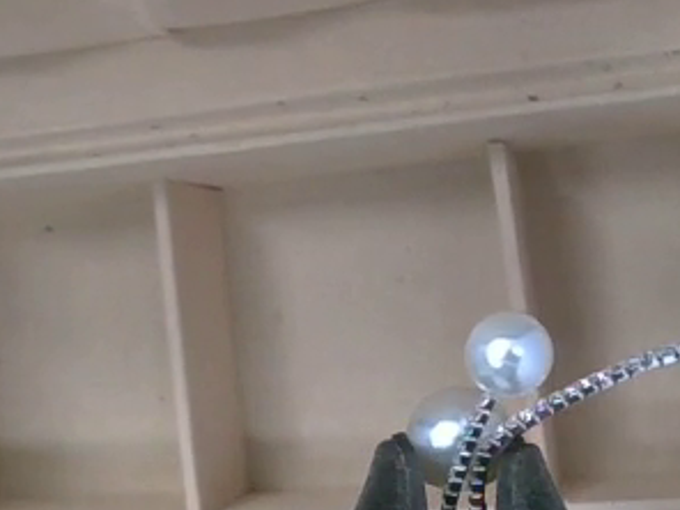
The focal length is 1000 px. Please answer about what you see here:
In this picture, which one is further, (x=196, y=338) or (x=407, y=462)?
(x=196, y=338)

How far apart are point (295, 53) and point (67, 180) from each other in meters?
0.057

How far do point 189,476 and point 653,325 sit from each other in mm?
113

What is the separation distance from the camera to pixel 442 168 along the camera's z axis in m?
0.243

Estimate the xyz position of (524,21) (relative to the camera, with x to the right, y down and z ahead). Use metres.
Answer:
(0.035, -0.043, 0.187)

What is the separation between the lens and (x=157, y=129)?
207 mm

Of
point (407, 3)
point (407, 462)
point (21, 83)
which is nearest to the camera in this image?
point (407, 462)

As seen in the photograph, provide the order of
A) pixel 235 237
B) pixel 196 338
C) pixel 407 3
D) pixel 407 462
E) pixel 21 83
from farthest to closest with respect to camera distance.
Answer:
pixel 235 237, pixel 196 338, pixel 21 83, pixel 407 3, pixel 407 462

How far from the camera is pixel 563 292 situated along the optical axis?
0.232m

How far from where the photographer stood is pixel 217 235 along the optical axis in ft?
0.827

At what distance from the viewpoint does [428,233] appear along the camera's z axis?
0.244m

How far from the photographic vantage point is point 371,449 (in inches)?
9.71

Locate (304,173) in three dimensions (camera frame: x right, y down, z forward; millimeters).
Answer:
(-7, -19, 240)

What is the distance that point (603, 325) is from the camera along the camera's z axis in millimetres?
231

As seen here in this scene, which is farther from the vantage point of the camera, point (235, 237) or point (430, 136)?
point (235, 237)

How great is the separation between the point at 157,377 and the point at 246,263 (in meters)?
0.038

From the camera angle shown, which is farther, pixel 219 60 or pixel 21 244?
pixel 21 244

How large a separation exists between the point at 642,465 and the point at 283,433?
8.9 centimetres

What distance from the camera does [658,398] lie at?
0.748ft

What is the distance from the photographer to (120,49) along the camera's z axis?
208 mm

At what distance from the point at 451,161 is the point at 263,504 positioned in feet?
0.305

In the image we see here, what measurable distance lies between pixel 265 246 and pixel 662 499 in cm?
11.5

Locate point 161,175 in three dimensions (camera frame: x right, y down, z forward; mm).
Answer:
(-37, -16, 225)
